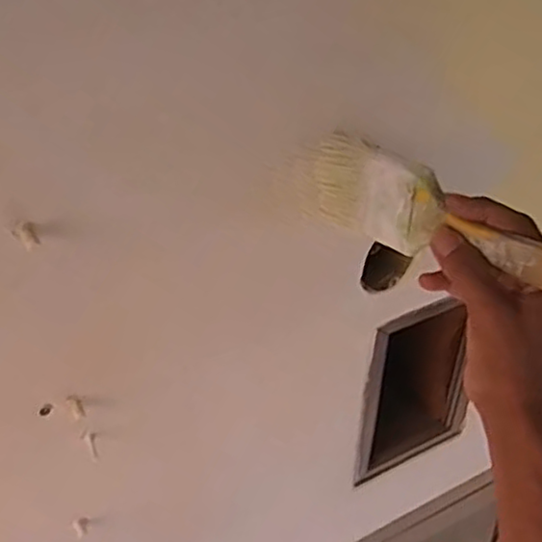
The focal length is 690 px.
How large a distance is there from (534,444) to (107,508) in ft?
1.167

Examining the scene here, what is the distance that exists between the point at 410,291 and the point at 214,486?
25.6cm

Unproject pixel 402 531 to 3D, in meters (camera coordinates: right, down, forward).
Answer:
(0.180, 0.356, 0.911)

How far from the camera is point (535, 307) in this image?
39.7 centimetres

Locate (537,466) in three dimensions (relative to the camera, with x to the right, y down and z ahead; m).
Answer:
(0.152, 0.112, 0.378)

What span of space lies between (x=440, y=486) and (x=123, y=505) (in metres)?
0.461

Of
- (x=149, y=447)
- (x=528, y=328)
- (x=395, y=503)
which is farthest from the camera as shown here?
(x=395, y=503)

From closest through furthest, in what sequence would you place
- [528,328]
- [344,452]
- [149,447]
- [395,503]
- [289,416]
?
[528,328] < [149,447] < [289,416] < [344,452] < [395,503]

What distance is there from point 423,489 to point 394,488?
59 mm

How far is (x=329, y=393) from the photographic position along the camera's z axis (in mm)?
642

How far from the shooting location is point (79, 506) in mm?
552

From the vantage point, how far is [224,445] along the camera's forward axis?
609mm

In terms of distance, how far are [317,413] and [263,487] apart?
100mm

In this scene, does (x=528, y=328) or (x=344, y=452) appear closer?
(x=528, y=328)

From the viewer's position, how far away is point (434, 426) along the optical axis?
80.1cm

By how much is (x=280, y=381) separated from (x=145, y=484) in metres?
0.143

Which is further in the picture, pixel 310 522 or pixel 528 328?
pixel 310 522

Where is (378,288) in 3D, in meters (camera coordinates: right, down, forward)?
(0.092, 0.015, 0.583)

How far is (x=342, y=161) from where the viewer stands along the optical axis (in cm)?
45.5

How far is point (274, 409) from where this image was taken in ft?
2.034

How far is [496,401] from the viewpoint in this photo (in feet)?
1.314

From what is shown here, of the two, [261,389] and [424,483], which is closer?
[261,389]

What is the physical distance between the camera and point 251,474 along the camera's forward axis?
655 mm
